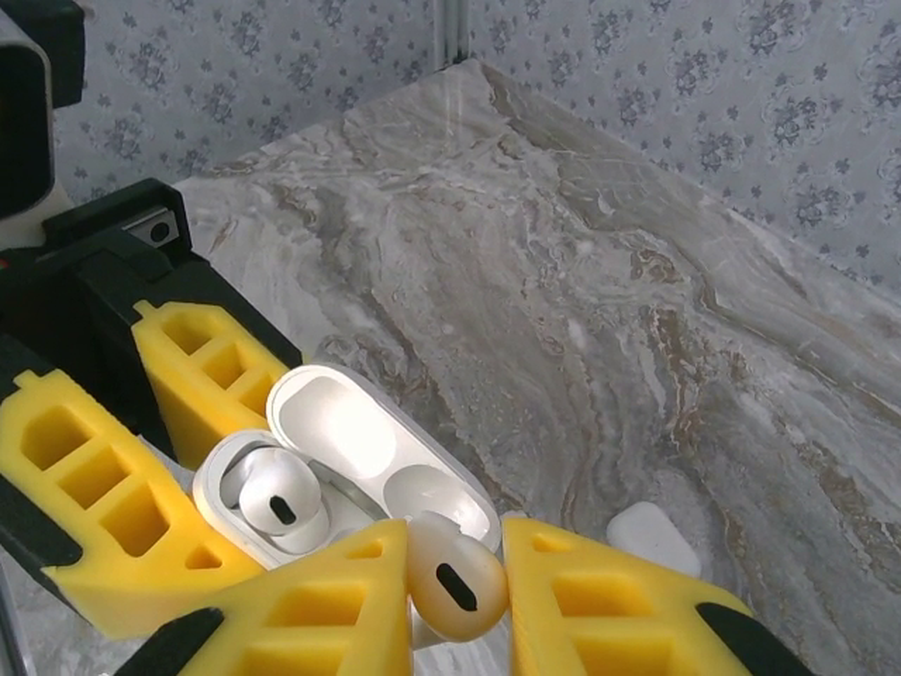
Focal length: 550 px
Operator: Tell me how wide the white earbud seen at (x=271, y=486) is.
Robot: 14 millimetres
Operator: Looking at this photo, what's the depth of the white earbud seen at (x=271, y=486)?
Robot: 101 millimetres
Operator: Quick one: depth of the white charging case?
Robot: 114 millimetres
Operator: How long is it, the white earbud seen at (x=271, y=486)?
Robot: 22 millimetres
